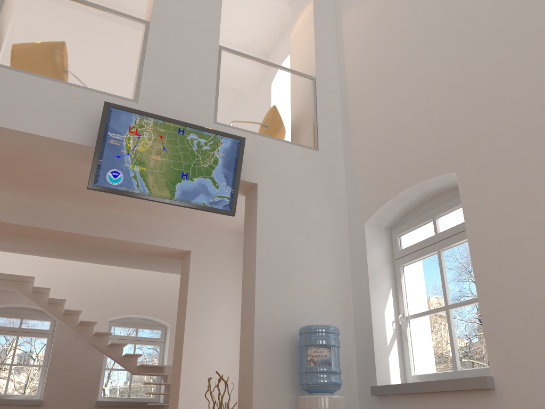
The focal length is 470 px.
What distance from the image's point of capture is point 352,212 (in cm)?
530

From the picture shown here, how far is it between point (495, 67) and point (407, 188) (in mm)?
1283

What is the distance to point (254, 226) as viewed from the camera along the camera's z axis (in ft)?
16.0

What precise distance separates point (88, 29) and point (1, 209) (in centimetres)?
277

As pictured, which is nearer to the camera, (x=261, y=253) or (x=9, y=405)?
(x=261, y=253)

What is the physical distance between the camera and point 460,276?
6470 mm

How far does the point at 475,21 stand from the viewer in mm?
4094

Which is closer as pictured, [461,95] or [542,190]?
[542,190]

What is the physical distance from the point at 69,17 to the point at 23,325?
28.4 ft

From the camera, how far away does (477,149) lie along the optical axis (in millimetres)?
3810

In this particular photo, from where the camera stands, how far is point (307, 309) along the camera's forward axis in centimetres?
471

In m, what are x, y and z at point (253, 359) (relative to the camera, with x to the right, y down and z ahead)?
(-0.18, 1.41, 4.29)

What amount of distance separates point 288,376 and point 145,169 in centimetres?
232

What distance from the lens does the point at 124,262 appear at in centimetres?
891

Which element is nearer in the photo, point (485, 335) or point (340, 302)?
point (485, 335)

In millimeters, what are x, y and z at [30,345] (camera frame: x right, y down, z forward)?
(-5599, 3270, 10924)

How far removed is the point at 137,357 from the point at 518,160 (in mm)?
7880

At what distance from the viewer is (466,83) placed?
406cm

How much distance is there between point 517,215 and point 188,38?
3883 mm

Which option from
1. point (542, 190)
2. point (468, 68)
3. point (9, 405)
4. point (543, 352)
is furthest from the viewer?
point (9, 405)

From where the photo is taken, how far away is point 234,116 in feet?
17.2

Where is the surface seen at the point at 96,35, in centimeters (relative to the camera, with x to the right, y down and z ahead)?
(-182, -174, 486)

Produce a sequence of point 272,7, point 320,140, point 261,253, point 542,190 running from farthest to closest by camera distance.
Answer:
point 272,7 > point 320,140 > point 261,253 > point 542,190
